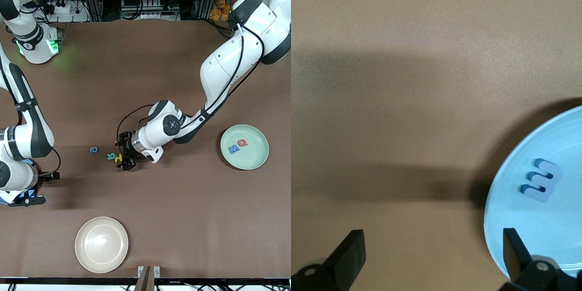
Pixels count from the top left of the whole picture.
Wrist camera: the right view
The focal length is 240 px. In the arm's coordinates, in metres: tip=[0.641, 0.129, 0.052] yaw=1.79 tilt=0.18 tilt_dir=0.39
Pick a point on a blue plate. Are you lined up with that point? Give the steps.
Blue plate: at (509, 200)
Going straight down, the gripper lands at: (435, 194)
Offset right in the image ≈ 0.067 m
Offset up in the image ≈ -0.007 m
Image right, in the arm's axes = (cos(yaw), sin(yaw)) = (cos(1.79), sin(1.79)) = (-0.217, 0.976)
Image up, in the arm's axes = (-sin(yaw), cos(yaw)) = (-0.976, -0.217)
Move = offset right × image right + offset up × image up = 0.067 × (-0.217, 0.976) + (-0.007) × (-0.976, -0.217) = (-0.008, 0.067) m
Goal = tip + move = (0.641, 0.129) + (-0.008, 0.067) = (0.633, 0.196) m
Distance to move = √((-0.008)² + 0.067²) = 0.067 m
Lined up (within 0.02 m)? 0.067 ≥ 0.02, so no
